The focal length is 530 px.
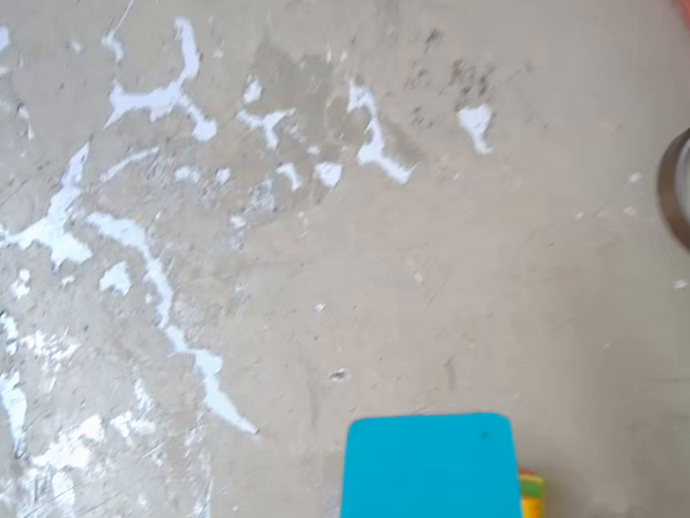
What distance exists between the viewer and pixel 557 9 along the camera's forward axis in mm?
356

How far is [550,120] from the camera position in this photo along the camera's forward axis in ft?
1.109

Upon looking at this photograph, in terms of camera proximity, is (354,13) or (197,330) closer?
(197,330)

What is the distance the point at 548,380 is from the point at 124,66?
300mm

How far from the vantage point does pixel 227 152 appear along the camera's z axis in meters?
0.326

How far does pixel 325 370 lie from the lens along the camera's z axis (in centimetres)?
29.9

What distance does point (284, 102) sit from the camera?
0.334 m

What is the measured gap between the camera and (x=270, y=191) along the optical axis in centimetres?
32.1

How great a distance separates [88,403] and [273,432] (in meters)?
0.095

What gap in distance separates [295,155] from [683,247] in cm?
25.3

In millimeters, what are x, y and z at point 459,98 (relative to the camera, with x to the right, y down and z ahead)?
(75, -94, 339)

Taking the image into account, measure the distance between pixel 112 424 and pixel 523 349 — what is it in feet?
0.752

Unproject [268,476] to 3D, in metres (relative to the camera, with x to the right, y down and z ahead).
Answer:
(-0.039, 0.110, 0.286)

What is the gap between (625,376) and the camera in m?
0.302

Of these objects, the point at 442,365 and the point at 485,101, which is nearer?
the point at 442,365

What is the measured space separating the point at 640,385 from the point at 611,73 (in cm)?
19.6

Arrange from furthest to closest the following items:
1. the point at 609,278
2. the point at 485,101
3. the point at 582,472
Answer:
the point at 485,101
the point at 609,278
the point at 582,472

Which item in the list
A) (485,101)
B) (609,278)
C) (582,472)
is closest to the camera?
(582,472)

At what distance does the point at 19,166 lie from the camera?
1.051ft

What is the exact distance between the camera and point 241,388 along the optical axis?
29.6 centimetres

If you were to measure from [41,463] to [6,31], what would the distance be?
222 millimetres

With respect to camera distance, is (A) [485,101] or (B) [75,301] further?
(A) [485,101]

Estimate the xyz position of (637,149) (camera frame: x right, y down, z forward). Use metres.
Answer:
(0.196, -0.068, 0.335)
